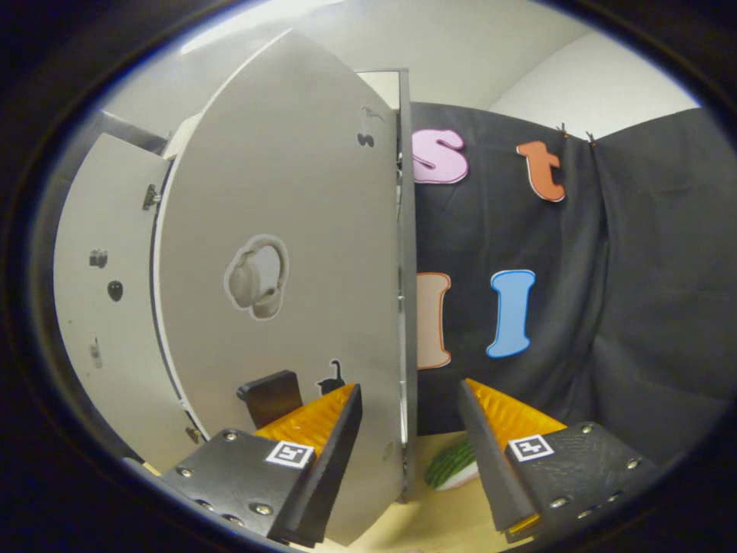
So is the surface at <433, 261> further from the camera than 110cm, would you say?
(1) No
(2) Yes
1
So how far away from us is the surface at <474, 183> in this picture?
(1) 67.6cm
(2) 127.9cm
1
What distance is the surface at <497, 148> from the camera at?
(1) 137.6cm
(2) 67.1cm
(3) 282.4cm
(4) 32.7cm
2
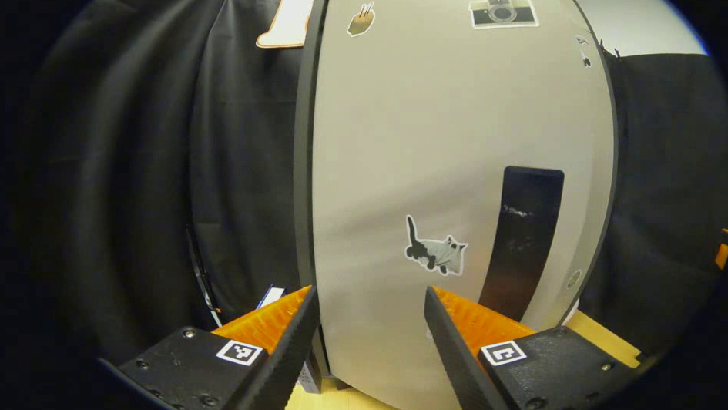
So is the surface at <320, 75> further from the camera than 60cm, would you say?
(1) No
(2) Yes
1
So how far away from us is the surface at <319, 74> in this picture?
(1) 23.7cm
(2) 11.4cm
1
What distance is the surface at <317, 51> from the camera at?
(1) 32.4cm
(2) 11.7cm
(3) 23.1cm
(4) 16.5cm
3
